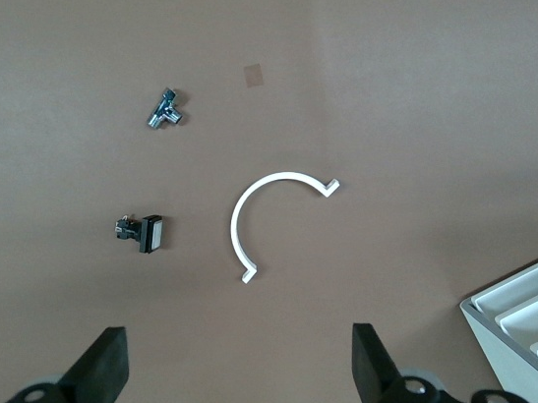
Query: What's the distance from my viewpoint to the white curved strip?
(a) 327 mm
(b) 118 mm
(c) 543 mm
(d) 197 mm
Result: (c)
Query: Which way is the white curved strip from the fingertips, left or right, and how far?
(a) right by 97 mm
(b) left by 97 mm
Result: (a)
Query: Q: Based on the wrist camera image, which vertical direction must the end effector shift to point directly at the white curved strip?
(a) down
(b) up
Result: (b)
